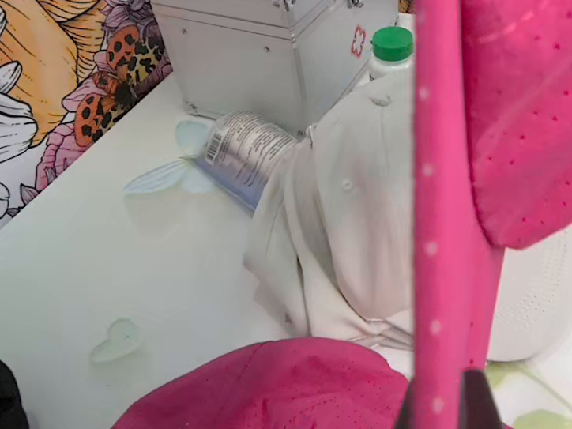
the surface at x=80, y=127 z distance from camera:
652 mm
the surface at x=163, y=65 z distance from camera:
743 mm
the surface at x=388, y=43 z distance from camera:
489 mm
